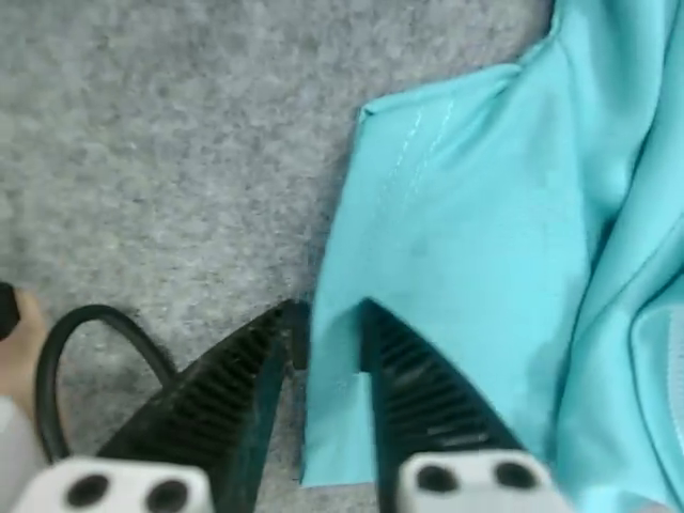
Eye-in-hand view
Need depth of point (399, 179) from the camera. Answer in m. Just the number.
0.106
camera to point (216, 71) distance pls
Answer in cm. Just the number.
9.5
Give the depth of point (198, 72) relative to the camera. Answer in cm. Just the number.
9.4
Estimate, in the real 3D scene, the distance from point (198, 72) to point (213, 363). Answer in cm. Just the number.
5.9
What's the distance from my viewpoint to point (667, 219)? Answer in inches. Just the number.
4.5
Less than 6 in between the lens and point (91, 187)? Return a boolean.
True
